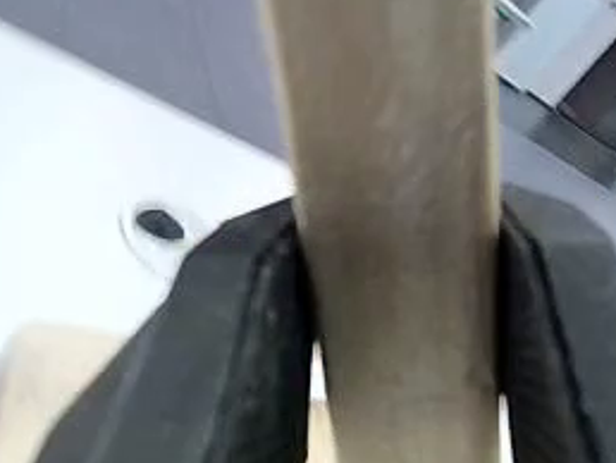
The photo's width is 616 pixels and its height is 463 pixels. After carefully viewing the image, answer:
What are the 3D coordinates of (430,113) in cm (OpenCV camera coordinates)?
(1.3, -1.2, 7.3)

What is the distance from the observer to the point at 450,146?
0.074 meters

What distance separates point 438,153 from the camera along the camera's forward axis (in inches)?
2.92

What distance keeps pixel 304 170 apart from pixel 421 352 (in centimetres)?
2.6

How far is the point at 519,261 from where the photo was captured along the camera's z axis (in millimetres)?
76

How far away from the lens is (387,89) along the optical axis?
7.2 cm

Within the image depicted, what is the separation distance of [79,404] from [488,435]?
0.050 m

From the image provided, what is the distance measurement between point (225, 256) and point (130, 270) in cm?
29.6

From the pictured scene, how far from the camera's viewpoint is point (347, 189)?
76 mm

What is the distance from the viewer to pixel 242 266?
0.254ft

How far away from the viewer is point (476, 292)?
0.080 m

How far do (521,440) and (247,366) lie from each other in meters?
0.032

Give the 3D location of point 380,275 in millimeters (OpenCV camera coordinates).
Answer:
(8, 5, 80)

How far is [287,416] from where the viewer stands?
8.1 cm

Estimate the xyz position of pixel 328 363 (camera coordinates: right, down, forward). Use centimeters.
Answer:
(0.3, 1.6, 8.8)

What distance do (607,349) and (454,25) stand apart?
34mm

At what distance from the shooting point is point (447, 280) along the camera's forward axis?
0.260 feet

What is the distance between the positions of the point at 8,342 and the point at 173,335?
243mm
